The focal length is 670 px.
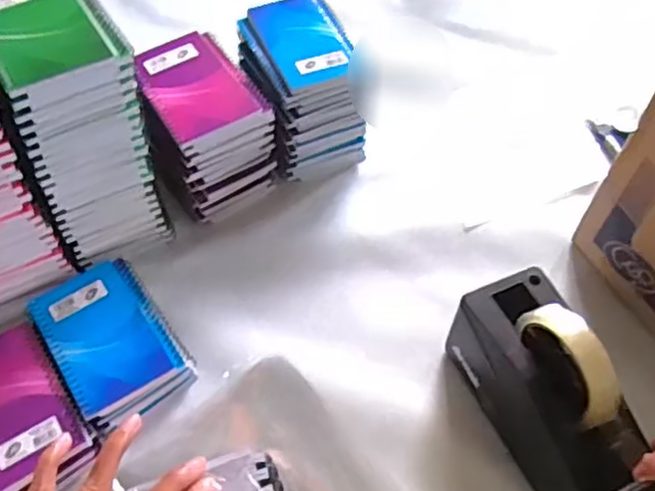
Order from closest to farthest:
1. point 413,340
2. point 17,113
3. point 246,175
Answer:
point 17,113, point 413,340, point 246,175

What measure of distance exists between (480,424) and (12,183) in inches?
17.04

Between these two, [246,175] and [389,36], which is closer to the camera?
[246,175]

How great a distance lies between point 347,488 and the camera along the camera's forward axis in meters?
0.54

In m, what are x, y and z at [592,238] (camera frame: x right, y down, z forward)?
(0.253, -0.007, 0.645)

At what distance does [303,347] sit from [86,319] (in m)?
0.20

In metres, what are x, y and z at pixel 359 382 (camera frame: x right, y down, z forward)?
(0.028, 0.122, 0.591)

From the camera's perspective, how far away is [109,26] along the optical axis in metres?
0.53

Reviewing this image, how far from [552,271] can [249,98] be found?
0.34m

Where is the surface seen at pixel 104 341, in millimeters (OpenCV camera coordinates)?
(-195, 83, 577)

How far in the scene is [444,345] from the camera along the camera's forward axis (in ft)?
2.00

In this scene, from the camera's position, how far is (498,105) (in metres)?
0.82

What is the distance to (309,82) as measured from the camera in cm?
65.6

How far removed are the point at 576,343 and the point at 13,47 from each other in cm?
46.2

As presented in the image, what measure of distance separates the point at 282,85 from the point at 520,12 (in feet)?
1.35

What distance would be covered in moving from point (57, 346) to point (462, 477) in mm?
359

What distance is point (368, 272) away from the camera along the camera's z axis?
2.151ft

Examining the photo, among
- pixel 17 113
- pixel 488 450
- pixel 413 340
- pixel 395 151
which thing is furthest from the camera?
pixel 395 151

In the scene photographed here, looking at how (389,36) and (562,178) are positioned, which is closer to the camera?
(562,178)

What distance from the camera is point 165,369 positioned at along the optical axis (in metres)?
0.56

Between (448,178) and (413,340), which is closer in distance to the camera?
(413,340)

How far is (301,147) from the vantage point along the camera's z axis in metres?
0.71

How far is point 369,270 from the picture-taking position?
65.7 centimetres
